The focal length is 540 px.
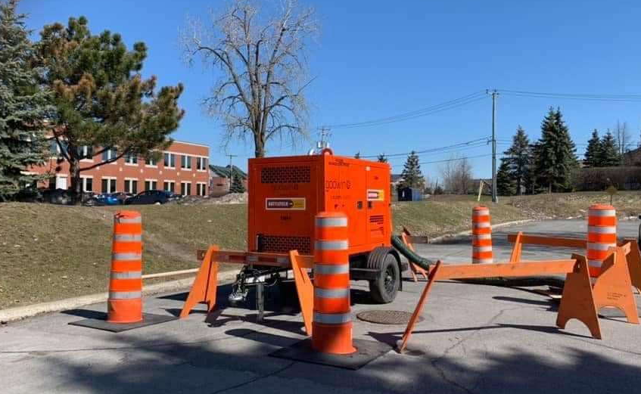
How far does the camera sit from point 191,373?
4.91 meters

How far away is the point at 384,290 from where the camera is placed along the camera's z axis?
814 cm

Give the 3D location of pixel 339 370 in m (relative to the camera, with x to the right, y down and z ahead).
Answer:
(0.17, 1.60, 4.99)

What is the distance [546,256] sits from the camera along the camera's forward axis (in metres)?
15.3

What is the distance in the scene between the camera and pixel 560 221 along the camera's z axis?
39.5 meters

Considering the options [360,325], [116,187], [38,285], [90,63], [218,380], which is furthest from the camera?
[116,187]

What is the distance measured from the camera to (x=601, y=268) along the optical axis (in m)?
7.33

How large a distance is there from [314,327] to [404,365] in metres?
0.98

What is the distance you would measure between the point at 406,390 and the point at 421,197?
61.5 metres

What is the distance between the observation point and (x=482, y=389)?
4.52m

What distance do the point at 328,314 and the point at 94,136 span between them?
78.7ft

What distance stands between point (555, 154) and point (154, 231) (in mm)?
65512

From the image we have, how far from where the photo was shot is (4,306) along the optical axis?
7.78 m

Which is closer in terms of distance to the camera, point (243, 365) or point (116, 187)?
point (243, 365)

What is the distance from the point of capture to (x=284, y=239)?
7.63 metres

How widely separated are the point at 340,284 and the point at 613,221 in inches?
193

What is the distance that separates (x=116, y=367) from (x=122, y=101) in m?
24.1

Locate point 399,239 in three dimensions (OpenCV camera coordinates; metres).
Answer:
(1.59, 0.85, 10.79)

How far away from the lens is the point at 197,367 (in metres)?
5.12

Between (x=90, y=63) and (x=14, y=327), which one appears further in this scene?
(x=90, y=63)

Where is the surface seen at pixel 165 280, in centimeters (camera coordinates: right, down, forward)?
(-311, 167, 1084)

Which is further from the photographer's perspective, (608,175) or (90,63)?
(608,175)

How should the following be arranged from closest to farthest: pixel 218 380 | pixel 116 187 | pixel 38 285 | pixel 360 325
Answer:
pixel 218 380, pixel 360 325, pixel 38 285, pixel 116 187
